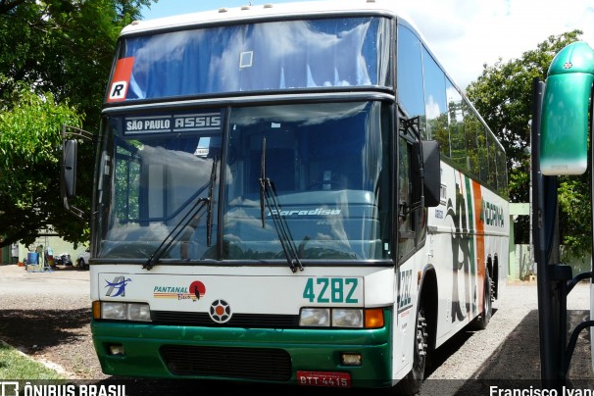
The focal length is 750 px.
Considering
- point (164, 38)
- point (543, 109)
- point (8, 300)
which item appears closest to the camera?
point (543, 109)

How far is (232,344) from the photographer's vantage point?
19.5 ft

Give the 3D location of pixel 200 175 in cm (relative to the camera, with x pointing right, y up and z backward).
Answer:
(-81, 18, -622)

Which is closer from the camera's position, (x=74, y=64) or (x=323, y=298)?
(x=323, y=298)

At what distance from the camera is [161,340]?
6139 mm

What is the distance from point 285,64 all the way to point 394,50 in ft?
3.08

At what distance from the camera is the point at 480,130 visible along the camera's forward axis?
42.6 ft

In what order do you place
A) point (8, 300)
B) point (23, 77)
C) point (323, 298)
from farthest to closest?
point (8, 300), point (23, 77), point (323, 298)

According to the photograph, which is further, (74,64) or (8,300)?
(8,300)

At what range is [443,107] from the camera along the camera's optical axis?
9.35 metres

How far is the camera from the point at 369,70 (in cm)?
623

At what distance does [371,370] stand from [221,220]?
5.55ft

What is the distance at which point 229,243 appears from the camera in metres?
6.05

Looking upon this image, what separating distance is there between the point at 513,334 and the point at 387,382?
7489 mm

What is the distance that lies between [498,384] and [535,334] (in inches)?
186

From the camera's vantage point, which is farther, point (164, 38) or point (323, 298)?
point (164, 38)

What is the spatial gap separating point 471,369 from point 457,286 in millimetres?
1043

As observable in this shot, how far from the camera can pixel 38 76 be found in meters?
11.8

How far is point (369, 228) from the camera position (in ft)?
19.3

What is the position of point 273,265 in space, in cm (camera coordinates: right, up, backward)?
(-18, -53, -590)

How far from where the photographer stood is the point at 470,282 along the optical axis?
34.9 feet

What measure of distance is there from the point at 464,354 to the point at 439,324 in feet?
8.89

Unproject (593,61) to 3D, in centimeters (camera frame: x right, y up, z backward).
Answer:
(170, 78, -429)
